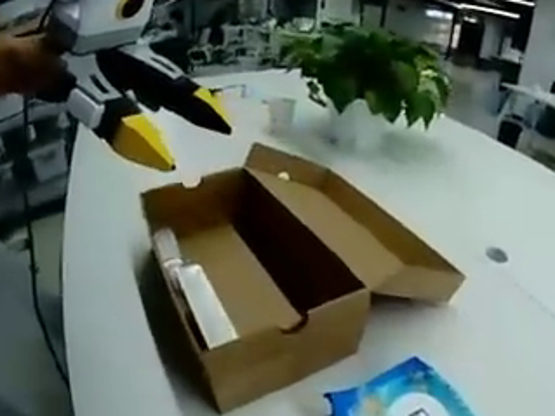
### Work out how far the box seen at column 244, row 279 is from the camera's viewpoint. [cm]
44.4

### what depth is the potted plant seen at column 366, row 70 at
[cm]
70.7

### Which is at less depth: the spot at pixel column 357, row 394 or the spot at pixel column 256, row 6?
spot at pixel column 357, row 394

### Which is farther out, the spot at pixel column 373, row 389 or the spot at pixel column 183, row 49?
spot at pixel column 183, row 49

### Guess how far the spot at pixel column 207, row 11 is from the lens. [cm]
561.5

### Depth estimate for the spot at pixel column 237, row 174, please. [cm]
52.2

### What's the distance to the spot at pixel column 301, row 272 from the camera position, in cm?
40.5

